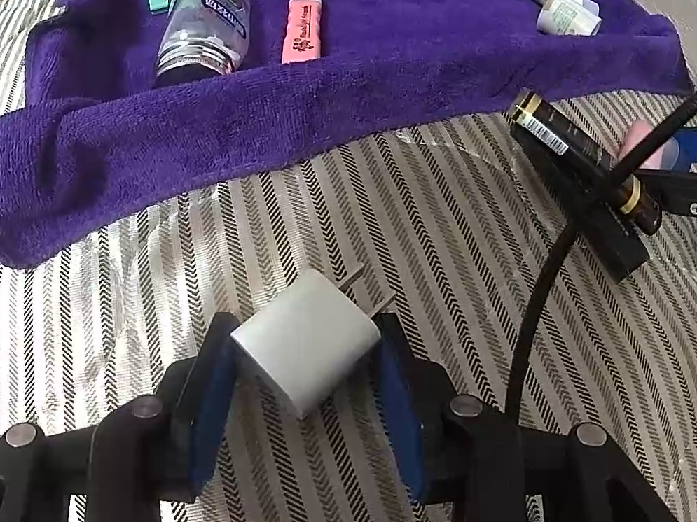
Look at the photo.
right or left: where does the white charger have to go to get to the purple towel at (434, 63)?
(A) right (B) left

A

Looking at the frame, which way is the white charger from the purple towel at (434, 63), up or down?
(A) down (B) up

A

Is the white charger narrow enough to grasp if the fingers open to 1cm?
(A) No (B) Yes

A

